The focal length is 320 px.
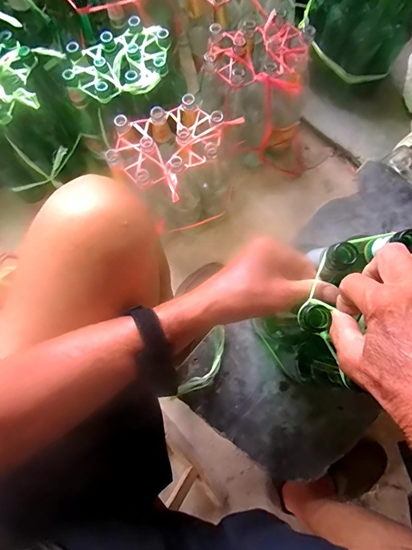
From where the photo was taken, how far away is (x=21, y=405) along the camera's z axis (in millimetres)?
250

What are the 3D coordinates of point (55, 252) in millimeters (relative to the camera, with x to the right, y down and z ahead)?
(-132, -20, 285)

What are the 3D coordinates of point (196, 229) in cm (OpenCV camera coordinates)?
(-2.4, -11.4, 81.7)

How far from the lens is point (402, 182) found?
0.59m

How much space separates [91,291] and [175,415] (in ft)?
1.82

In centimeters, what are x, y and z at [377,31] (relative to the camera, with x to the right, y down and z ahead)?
(38.9, -55.1, 73.3)

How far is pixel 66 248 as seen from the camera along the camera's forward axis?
0.28 m

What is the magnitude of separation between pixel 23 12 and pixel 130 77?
37.4 centimetres

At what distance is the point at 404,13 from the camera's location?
2.303 feet

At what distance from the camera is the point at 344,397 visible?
53.7cm

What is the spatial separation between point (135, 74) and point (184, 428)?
0.76 m

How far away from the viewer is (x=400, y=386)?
21.3 centimetres

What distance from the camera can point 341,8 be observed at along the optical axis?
0.75 meters

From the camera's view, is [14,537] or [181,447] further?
[181,447]

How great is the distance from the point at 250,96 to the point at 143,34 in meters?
0.26

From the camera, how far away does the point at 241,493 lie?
712 millimetres

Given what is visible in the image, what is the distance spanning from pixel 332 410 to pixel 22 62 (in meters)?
0.87

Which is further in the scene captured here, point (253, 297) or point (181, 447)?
point (181, 447)

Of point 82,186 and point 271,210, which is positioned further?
point 271,210

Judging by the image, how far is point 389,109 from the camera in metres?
0.86

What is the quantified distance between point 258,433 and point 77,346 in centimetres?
37.9

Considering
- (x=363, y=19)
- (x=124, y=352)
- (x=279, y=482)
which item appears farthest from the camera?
(x=363, y=19)

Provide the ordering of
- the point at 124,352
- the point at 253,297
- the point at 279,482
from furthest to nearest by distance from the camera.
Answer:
the point at 279,482, the point at 253,297, the point at 124,352
